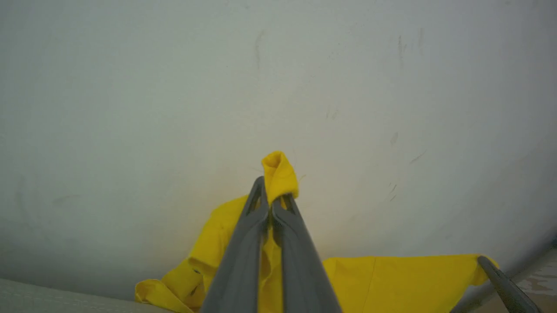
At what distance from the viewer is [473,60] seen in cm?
23.4

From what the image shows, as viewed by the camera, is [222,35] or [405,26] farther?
[405,26]

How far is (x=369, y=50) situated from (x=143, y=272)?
36.7 cm

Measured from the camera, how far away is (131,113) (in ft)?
0.593

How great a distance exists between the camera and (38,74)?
0.152 metres

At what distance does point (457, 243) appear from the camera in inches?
18.57

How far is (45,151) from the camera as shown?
0.179 metres

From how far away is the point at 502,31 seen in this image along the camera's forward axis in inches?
8.87

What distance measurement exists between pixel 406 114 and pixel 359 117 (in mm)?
62

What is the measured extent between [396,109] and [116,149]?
0.289 meters

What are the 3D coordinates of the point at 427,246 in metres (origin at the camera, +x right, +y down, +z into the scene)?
(0.302, 0.194, 0.419)

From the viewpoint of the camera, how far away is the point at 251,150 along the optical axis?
8.73 inches

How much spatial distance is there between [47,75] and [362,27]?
0.850ft

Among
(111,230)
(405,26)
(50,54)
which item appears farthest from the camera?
(111,230)

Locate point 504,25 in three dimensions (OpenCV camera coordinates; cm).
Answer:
(25.5, -14.0, 22.2)

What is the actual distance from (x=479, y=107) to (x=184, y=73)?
13.94 inches

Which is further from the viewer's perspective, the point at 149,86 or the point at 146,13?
the point at 149,86

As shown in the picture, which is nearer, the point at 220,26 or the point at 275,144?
the point at 220,26

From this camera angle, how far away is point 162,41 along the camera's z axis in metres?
0.160

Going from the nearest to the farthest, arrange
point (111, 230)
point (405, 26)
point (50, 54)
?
1. point (50, 54)
2. point (405, 26)
3. point (111, 230)

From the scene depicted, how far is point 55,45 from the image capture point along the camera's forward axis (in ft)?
0.480

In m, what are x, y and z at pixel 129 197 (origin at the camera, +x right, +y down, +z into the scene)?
(-0.152, 0.048, 0.218)

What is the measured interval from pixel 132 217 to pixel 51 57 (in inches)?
6.43
